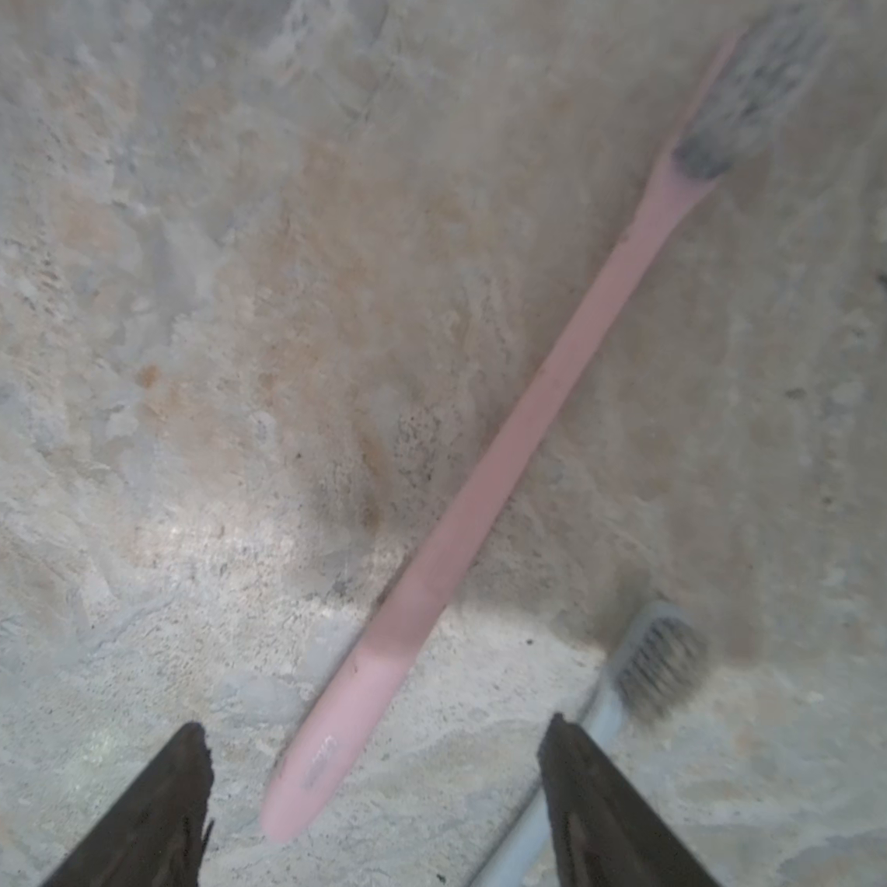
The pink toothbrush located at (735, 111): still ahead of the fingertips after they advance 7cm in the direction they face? no
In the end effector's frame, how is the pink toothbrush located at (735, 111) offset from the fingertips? It's 0.057m right, 0.096m up and 0.036m forward.
